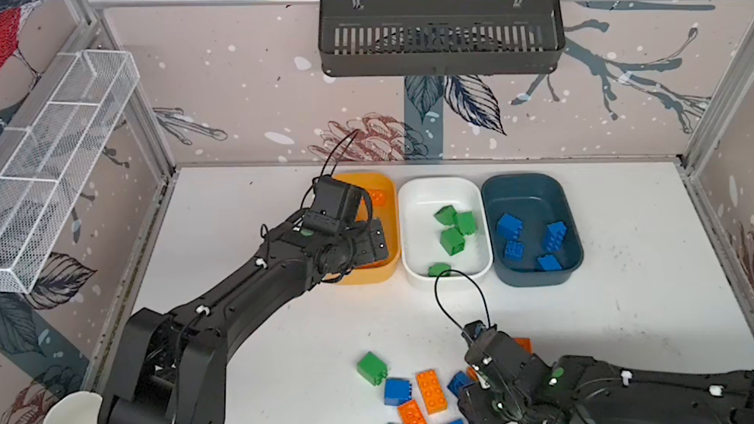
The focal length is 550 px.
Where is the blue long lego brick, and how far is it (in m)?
(555, 232), 1.034 m
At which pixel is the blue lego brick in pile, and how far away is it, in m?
(394, 387), 0.895 m
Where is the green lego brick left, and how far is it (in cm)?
(374, 370), 90.2 cm
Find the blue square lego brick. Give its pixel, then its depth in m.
(510, 227), 1.087 m
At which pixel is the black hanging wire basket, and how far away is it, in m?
(356, 41), 0.956 m
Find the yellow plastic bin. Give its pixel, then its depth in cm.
(385, 181), 112.0 cm
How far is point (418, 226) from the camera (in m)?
1.12
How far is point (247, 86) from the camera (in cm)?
113.0
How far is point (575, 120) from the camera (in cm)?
120.9
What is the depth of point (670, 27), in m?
1.03
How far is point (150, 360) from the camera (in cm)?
51.4
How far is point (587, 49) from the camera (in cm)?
107.6
